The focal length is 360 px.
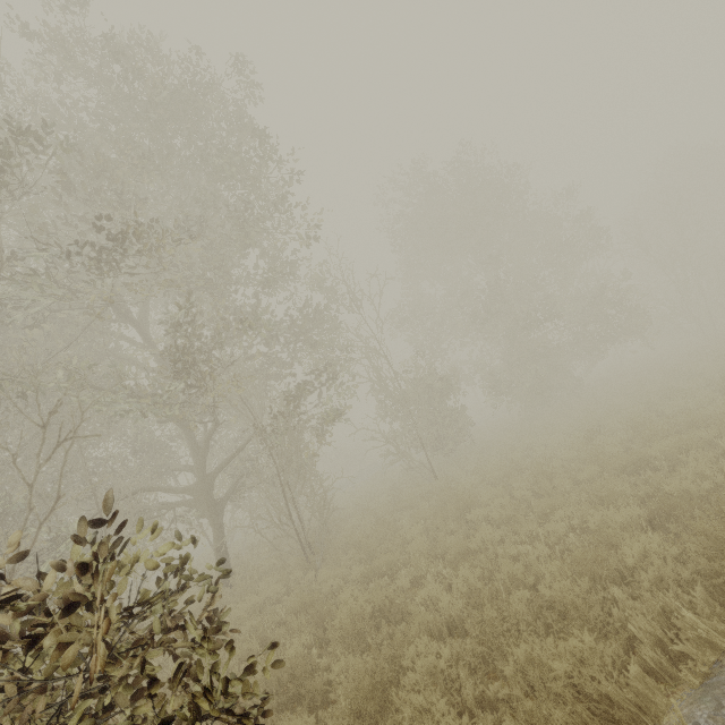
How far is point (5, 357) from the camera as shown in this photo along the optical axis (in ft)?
37.7

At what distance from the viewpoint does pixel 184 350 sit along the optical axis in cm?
867

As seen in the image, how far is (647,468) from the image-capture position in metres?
7.68

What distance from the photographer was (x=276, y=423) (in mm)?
11461

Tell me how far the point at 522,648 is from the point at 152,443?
14933 mm

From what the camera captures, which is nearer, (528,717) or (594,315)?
(528,717)

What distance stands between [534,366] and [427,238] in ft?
36.6

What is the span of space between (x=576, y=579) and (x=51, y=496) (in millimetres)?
14254

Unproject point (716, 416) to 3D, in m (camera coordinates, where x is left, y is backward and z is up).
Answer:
(-8.31, -8.51, -1.26)

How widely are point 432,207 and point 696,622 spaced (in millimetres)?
26003

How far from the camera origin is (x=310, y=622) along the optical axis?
726 cm

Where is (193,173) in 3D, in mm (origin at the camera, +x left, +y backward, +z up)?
(5836, -12492, 6500)

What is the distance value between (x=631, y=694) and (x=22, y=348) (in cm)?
1364

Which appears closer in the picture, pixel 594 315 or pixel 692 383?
pixel 692 383

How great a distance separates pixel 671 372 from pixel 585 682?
17879 mm

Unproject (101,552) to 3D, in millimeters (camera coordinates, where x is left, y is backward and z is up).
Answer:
(1619, -2248, -1177)

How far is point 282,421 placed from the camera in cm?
1192

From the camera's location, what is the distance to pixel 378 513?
43.5 feet

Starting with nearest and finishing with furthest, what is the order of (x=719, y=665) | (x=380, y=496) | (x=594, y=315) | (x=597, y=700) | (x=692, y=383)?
(x=719, y=665) → (x=597, y=700) → (x=692, y=383) → (x=380, y=496) → (x=594, y=315)

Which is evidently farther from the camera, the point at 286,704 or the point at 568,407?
the point at 568,407

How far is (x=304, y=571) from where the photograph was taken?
1038cm

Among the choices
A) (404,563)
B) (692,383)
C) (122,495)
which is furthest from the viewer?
(692,383)
